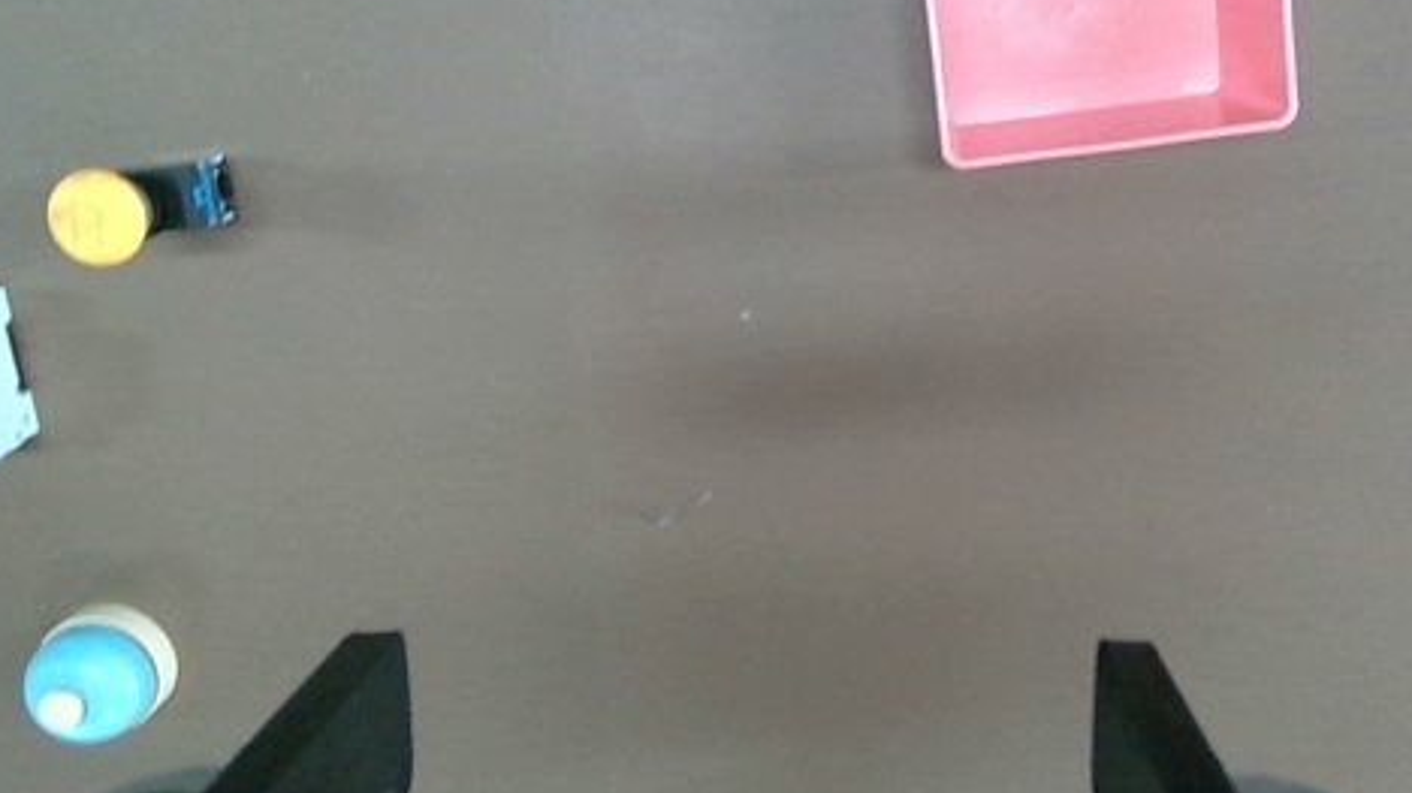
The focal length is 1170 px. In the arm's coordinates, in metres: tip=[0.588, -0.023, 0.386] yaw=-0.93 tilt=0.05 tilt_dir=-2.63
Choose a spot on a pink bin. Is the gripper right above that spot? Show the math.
Pink bin: pixel (1105, 1)
Where the gripper would land: (814, 233)
Gap right in the picture ≈ 0.133 m
Gap up in the picture ≈ 0.105 m
Picture right, in the arm's axes = (cos(yaw), sin(yaw)) = (cos(-0.93), sin(-0.93)) = (0.598, -0.802)
Picture up, in the arm's axes = (-sin(yaw), cos(yaw)) = (0.802, 0.598)
Move = gap right * picture right + gap up * picture up = 0.133 * (0.598, -0.802) + 0.105 * (0.802, 0.598) = (0.164, -0.044) m
New position = tip + move = (0.588, -0.023) + (0.164, -0.044) = (0.752, -0.067) m
Length of the move = sqrt(0.164^2 + (-0.044)^2) = 0.170 m
Lined up (within 0.02 m)? 0.170 >= 0.02, so no
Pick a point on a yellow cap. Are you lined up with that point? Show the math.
Yellow cap: pixel (98, 209)
Where the gripper would land: (814, 233)
Gap right in the picture ≈ -0.287 m
Gap up in the picture ≈ 0.025 m
Picture right, in the arm's axes = (cos(yaw), sin(yaw)) = (cos(-0.93), sin(-0.93)) = (0.598, -0.802)
Picture up, in the arm's axes = (-sin(yaw), cos(yaw)) = (0.802, 0.598)
Move = gap right * picture right + gap up * picture up = -0.287 * (0.598, -0.802) + 0.025 * (0.802, 0.598) = (-0.152, 0.245) m
New position = tip + move = (0.588, -0.023) + (-0.152, 0.245) = (0.436, 0.222) m
Length of the move = sqrt((-0.152)^2 + 0.245^2) = 0.288 m
Lined up (within 0.02 m)? 0.288 >= 0.02, so no
